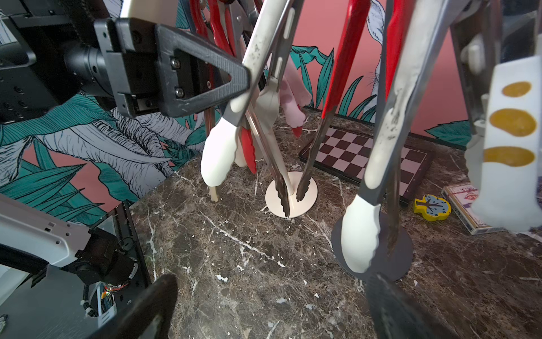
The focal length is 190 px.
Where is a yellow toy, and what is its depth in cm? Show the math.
Location: (433, 207)
Edge pixels: (427, 220), (436, 196)
Size in the image = sqrt((436 - 427)^2 + (220 - 196)^2) = 26 px
Real size: about 5.0 cm
Distance from the camera = focal length * real size / size in the image = 190 * 5.0 / 26 = 36.5 cm
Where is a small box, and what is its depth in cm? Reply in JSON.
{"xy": [460, 194], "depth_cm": 36.4}
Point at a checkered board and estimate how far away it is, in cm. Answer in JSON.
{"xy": [345, 147], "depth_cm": 51.4}
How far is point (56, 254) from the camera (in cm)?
35.4
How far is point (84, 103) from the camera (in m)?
0.543
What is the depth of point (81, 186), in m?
0.615
